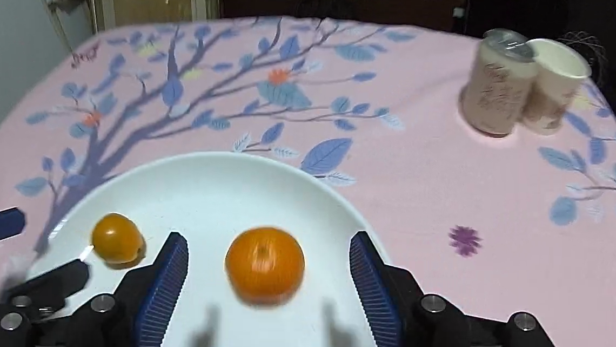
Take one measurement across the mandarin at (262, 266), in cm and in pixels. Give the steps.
True size ≈ 4.7 cm
Opposite edges: (225, 266), (305, 266)
Apparent size = 305 - 225 = 80 px
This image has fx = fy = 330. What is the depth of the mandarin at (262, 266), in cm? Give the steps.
Distance = focal length × true size / apparent size = 330 × 4.7 / 80 = 19.4 cm
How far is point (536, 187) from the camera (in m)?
0.232
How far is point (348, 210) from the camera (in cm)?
20.7
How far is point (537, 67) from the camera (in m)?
0.227
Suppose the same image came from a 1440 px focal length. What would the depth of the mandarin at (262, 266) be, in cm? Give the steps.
Distance = focal length × true size / apparent size = 1440 × 4.7 / 80 = 84.6 cm
